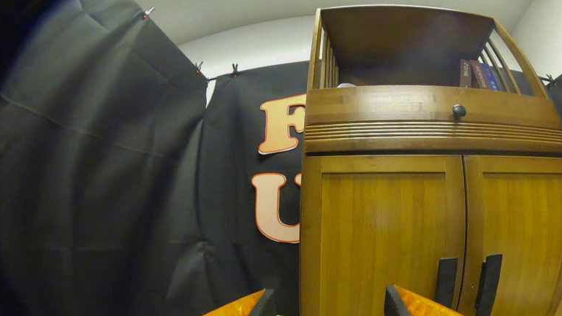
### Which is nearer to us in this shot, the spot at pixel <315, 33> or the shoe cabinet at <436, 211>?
The shoe cabinet at <436, 211>

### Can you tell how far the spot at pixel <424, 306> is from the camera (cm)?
8.4cm

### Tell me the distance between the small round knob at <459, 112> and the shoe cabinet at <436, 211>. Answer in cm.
20.5cm

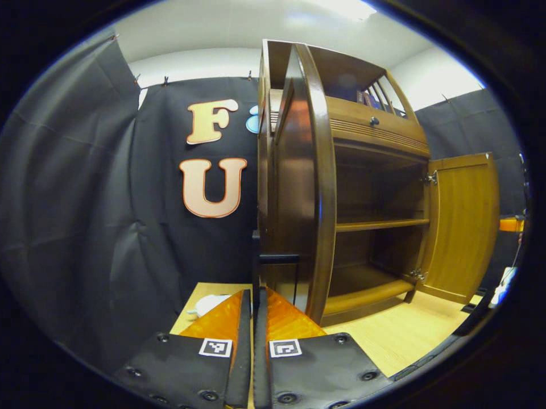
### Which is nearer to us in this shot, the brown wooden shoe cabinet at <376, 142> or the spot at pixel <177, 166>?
The brown wooden shoe cabinet at <376, 142>

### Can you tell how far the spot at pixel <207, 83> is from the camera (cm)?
82.2cm

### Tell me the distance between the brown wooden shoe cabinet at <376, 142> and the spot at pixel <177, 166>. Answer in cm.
84.6cm

